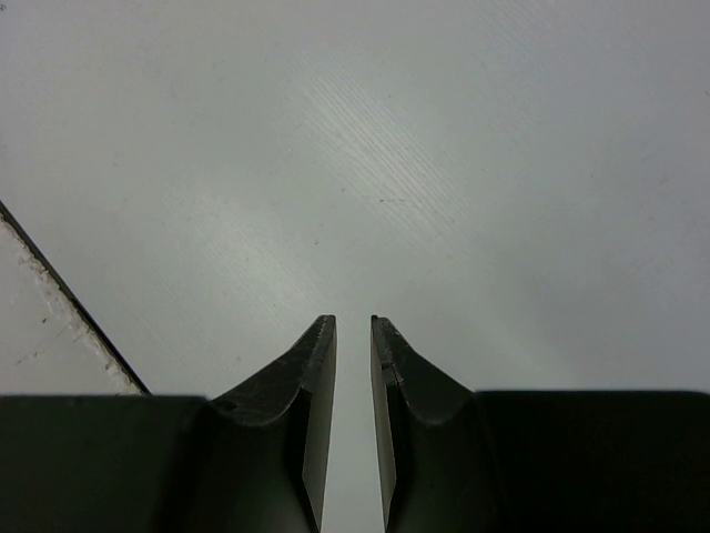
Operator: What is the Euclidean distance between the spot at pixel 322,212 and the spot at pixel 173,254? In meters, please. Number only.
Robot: 0.151
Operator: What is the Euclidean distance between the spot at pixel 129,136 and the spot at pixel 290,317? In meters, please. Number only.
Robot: 0.239
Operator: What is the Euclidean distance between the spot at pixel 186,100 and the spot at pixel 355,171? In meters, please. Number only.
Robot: 0.179
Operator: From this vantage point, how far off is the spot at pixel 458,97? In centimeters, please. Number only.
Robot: 37.0
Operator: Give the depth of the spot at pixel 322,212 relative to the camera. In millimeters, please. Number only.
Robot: 391
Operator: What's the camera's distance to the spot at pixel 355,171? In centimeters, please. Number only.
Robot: 38.6
